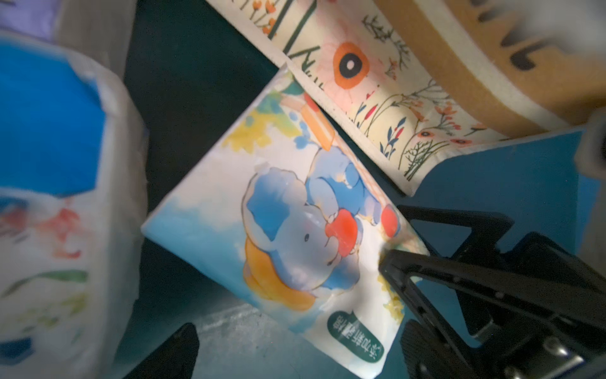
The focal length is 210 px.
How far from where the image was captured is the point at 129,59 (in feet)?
0.365

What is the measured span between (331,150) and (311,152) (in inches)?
0.47

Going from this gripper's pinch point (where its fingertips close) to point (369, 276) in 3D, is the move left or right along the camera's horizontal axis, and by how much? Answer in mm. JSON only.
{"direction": "right", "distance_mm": 39}

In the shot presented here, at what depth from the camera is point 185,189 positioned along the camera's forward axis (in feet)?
0.251

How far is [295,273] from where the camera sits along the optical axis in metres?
0.098

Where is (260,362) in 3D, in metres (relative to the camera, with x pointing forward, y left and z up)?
(0.145, 0.028, -0.107)

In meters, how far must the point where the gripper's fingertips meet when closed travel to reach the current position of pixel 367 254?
0.049

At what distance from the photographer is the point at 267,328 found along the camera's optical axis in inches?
5.79

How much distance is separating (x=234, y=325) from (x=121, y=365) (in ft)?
0.193

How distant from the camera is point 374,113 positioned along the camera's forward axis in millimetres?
170

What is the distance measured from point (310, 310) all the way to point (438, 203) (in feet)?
0.641

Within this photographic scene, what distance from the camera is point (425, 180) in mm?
218

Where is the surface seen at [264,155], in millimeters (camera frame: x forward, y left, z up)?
(89, 15, 16)

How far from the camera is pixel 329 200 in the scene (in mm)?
106

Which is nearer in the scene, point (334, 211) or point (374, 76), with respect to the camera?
point (334, 211)

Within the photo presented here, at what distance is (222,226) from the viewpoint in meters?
0.083

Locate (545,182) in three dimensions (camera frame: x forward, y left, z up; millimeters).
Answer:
(356, -413, 22)

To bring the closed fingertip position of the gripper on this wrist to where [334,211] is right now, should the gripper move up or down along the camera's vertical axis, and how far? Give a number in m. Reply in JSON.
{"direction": "up", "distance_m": 0.043}

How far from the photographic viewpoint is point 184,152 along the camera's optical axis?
0.123 meters

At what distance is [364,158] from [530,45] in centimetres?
10.8

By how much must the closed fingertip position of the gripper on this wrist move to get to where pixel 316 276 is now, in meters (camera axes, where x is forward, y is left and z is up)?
(0.008, -0.007, 0.014)

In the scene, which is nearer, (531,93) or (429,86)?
(531,93)

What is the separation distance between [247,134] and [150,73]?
7.7cm

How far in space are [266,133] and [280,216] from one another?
3.4cm

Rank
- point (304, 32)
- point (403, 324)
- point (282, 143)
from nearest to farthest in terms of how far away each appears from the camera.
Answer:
point (282, 143), point (304, 32), point (403, 324)

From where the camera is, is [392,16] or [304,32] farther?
[304,32]

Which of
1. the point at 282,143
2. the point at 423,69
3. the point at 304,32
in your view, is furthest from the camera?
the point at 304,32
